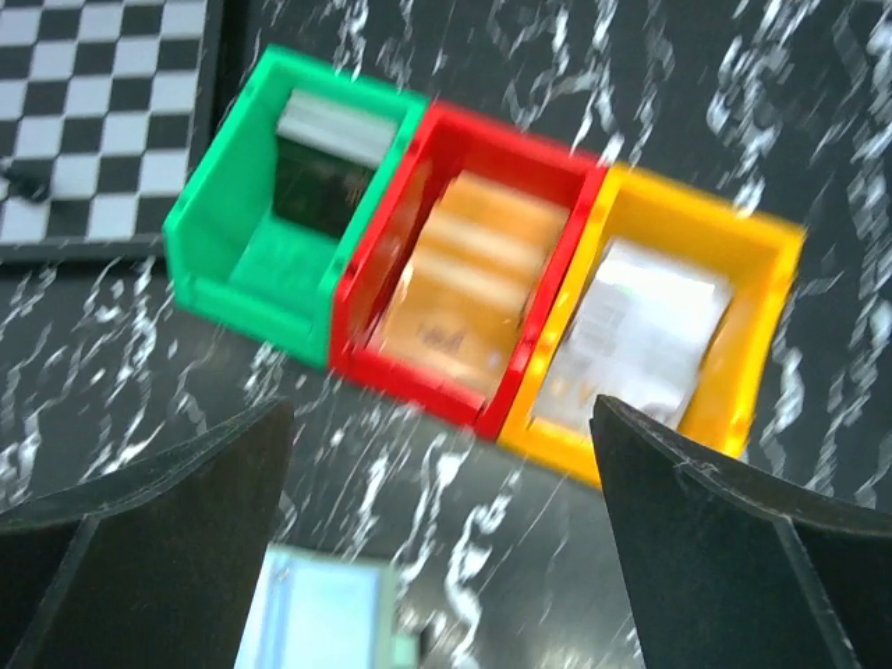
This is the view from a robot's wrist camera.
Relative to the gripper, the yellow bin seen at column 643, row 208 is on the right.
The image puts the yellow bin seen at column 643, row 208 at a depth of 343 mm.
